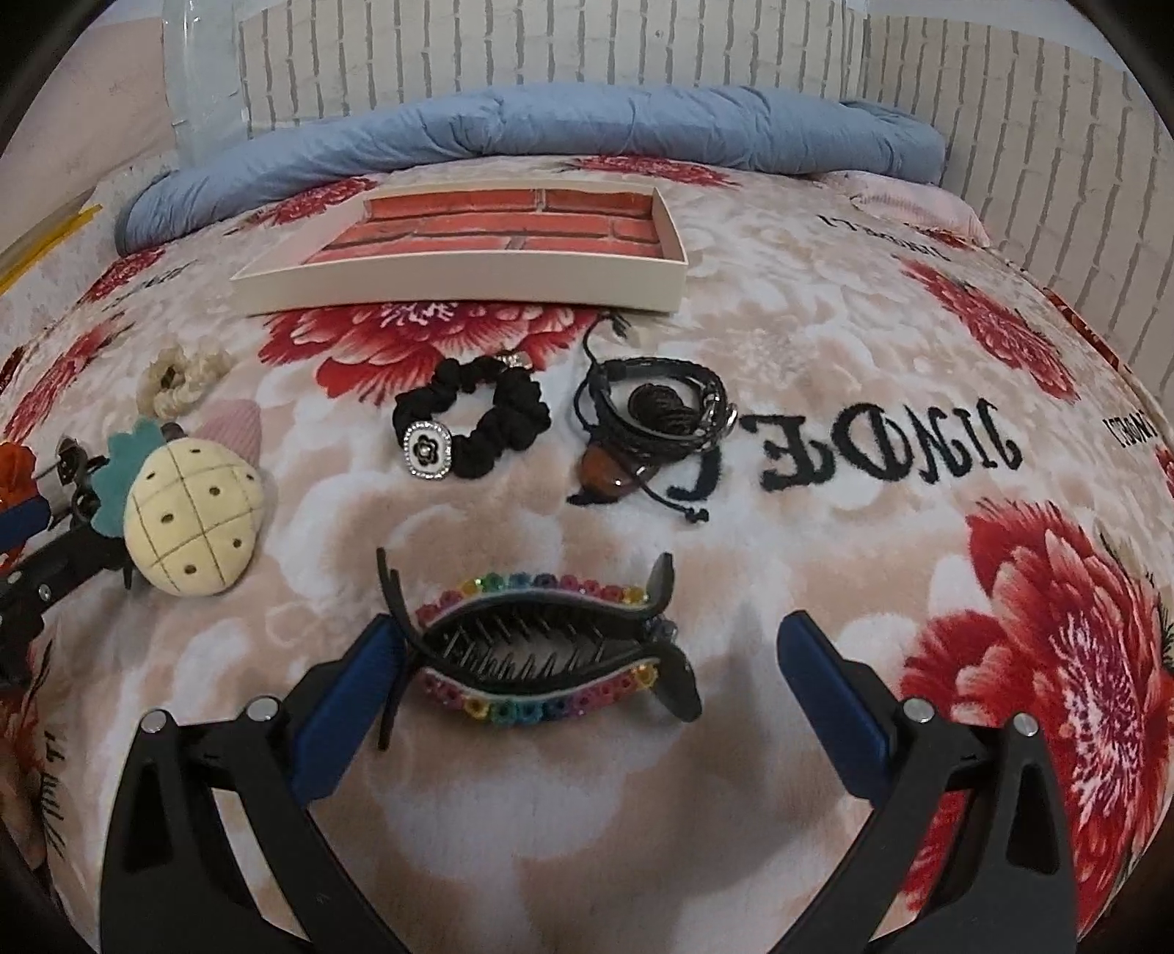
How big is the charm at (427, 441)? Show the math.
Actual span: about 2.3 cm
Edge pixels: (427, 420), (427, 479)
Span in pixels = 479 - 420 = 59 px
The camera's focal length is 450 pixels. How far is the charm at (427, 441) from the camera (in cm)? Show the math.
Distance = focal length * actual span / span in pixels = 450 * 2.3 / 59 = 17.5 cm
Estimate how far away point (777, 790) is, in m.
0.09
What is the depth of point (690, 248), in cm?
33.9
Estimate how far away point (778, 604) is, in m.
0.13
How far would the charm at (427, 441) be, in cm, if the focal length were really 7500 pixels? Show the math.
Distance = focal length * actual span / span in pixels = 7500 * 2.3 / 59 = 292.4 cm
